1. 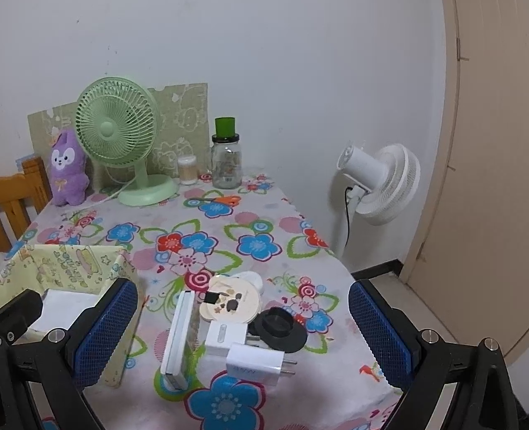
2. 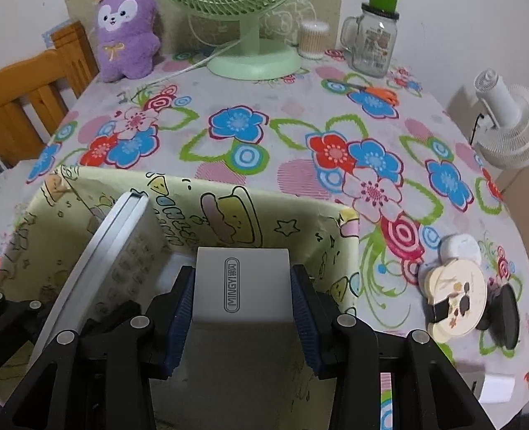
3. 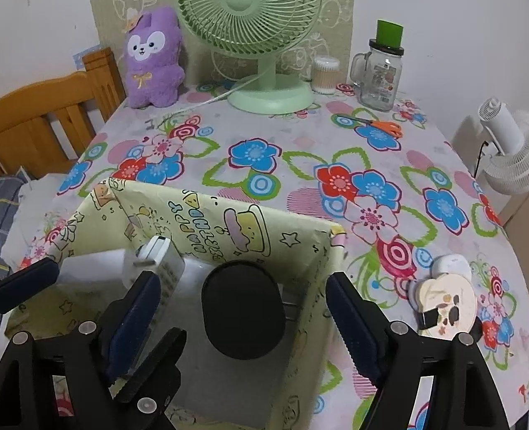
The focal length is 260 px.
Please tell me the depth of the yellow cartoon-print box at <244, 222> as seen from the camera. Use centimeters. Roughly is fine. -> 17 cm
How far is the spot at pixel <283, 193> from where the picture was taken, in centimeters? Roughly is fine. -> 31 cm
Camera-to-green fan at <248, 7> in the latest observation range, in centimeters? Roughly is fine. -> 25 cm
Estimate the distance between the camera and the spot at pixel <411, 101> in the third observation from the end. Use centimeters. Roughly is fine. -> 87 cm
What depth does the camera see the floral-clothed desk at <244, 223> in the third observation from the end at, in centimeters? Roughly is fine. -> 53 cm
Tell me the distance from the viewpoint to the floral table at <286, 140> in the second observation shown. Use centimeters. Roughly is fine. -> 29 cm
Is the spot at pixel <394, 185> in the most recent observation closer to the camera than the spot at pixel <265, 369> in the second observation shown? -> No
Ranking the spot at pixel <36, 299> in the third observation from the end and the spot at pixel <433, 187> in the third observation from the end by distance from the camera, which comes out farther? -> The spot at pixel <433, 187> in the third observation from the end
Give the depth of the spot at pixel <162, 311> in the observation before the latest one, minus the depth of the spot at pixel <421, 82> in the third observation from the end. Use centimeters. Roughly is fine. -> -76 cm
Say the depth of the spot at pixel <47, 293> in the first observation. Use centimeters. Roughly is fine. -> 29 cm
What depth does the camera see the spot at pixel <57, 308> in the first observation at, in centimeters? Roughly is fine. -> 27 cm
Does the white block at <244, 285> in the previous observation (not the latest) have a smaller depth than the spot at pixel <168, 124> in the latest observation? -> Yes
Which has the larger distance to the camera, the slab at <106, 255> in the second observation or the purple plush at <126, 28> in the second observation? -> The purple plush
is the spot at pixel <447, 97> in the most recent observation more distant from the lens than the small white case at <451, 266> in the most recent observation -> Yes
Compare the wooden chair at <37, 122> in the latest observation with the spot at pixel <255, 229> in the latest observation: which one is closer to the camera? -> The spot at pixel <255, 229> in the latest observation
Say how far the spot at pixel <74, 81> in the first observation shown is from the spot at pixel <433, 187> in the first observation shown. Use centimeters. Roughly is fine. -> 151 cm
